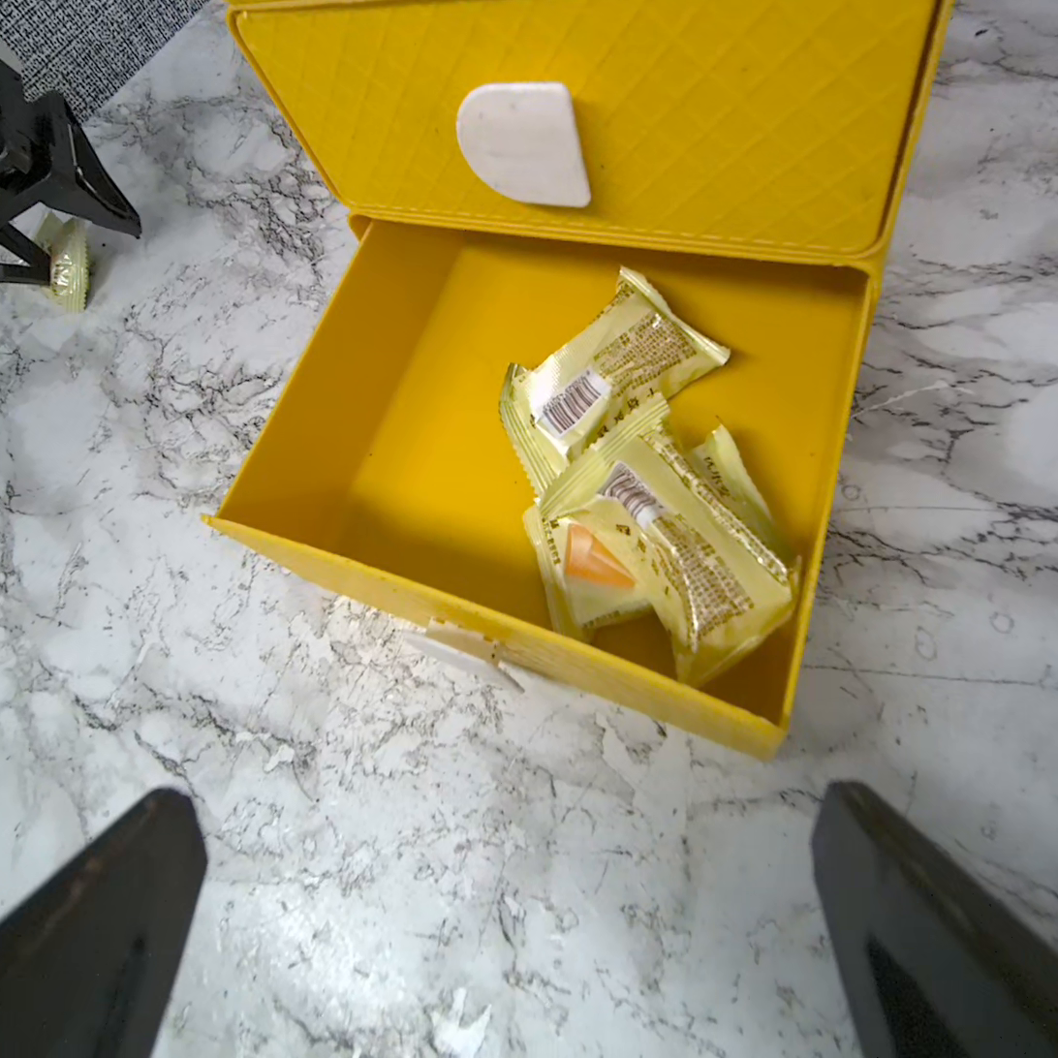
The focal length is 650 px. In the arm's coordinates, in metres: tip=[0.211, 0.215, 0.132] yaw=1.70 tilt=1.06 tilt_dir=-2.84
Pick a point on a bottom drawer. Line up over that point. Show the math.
Bottom drawer: pixel (394, 400)
Spot straight below the gripper: (629, 873)
Gap right in the picture ≈ -0.089 m
Gap up in the picture ≈ 0.175 m
Picture right, in the arm's axes = (cos(yaw), sin(yaw)) = (cos(1.70), sin(1.70)) = (-0.129, 0.992)
Picture up, in the arm's axes = (-sin(yaw), cos(yaw)) = (-0.992, -0.129)
Move = gap right × picture right + gap up × picture up = -0.089 × (-0.129, 0.992) + 0.175 × (-0.992, -0.129) = (-0.162, -0.111) m
Goal = tip + move = (0.211, 0.215) + (-0.162, -0.111) = (0.049, 0.104) m
Length of the move = √((-0.162)² + (-0.111)²) = 0.196 m
Lined up already (within 0.02 m)? 0.196 ≥ 0.02, so no
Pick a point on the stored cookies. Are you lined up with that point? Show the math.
Stored cookies: pixel (646, 489)
Spot straight below the gripper: (629, 873)
Gap right in the picture ≈ 0.021 m
Gap up in the picture ≈ 0.094 m
Picture right, in the arm's axes = (cos(yaw), sin(yaw)) = (cos(1.70), sin(1.70)) = (-0.129, 0.992)
Picture up, in the arm's axes = (-sin(yaw), cos(yaw)) = (-0.992, -0.129)
Move = gap right × picture right + gap up × picture up = 0.021 × (-0.129, 0.992) + 0.094 × (-0.992, -0.129) = (-0.096, 0.009) m
Goal = tip + move = (0.211, 0.215) + (-0.096, 0.009) = (0.115, 0.224) m
Length of the move = √((-0.096)² + 0.009²) = 0.096 m
Lined up (within 0.02 m)? 0.096 ≥ 0.02, so no
